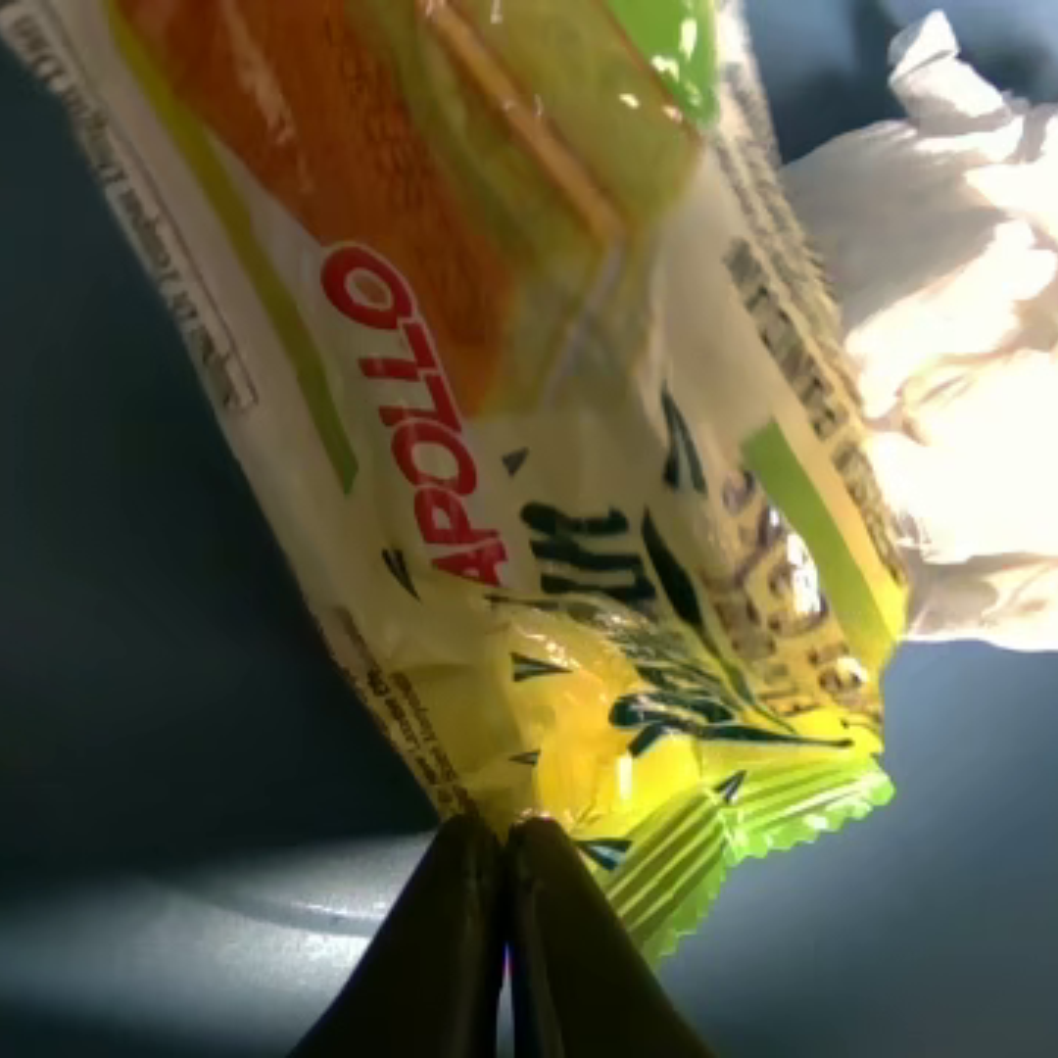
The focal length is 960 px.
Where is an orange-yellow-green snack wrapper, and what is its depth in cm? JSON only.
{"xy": [442, 189], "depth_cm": 7.0}
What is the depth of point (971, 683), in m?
0.12
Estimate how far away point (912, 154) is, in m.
0.09
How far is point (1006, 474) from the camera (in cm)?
8.5
